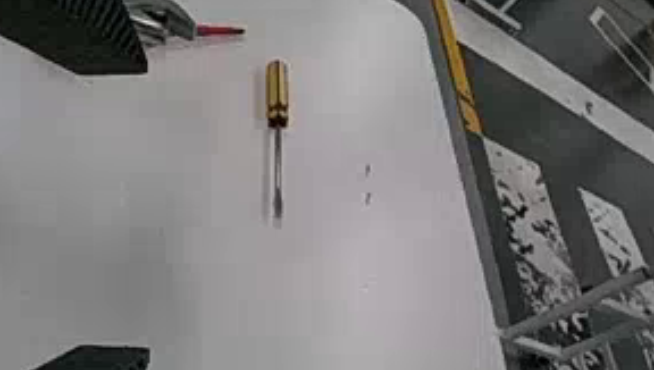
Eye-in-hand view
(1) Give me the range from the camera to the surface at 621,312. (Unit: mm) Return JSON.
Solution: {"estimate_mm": 1359}
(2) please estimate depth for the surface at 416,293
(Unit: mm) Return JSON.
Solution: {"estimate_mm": 428}
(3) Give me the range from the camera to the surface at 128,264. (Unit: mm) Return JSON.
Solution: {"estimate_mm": 305}
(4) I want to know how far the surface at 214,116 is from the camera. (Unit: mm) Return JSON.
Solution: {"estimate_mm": 422}
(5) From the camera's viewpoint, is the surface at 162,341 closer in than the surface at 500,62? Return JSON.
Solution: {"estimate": true}
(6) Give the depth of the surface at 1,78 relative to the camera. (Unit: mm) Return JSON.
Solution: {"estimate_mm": 334}
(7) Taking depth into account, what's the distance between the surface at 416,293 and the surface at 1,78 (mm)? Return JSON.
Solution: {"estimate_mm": 355}
